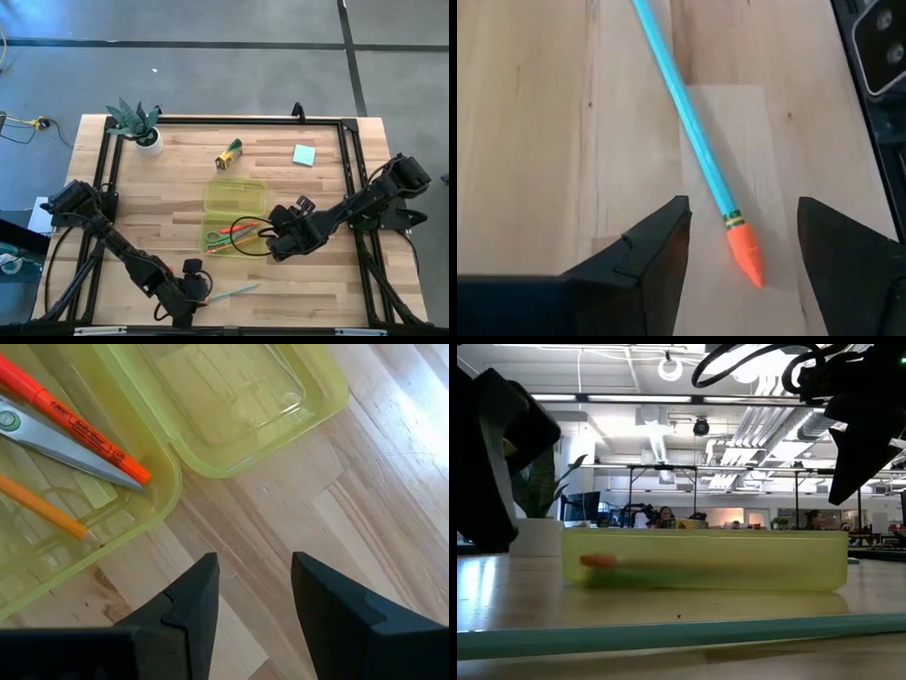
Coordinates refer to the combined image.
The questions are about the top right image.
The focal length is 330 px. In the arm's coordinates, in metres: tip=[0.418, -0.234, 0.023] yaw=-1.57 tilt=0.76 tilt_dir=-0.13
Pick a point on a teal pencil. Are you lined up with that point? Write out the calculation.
Teal pencil: at (682, 103)
Spot straight below the gripper: (735, 230)
Error right in the picture ≈ -0.025 m
Error up in the picture ≈ 0.058 m
Picture right, in the arm's axes = (cos(yaw), sin(yaw)) = (cos(-1.57), sin(-1.57)) = (0.001, -1.000)
Picture up, in the arm's axes = (-sin(yaw), cos(yaw)) = (1.000, 0.001)
Move = error right × picture right + error up × picture up = -0.025 × (0.001, -1.000) + 0.058 × (1.000, 0.001) = (0.058, 0.025) m
New position = tip + move = (0.418, -0.234) + (0.058, 0.025) = (0.476, -0.209) m
Distance to move = √(0.058² + 0.025²) = 0.063 m
Lined up (within 0.02 m)? 0.063 ≥ 0.02, so no
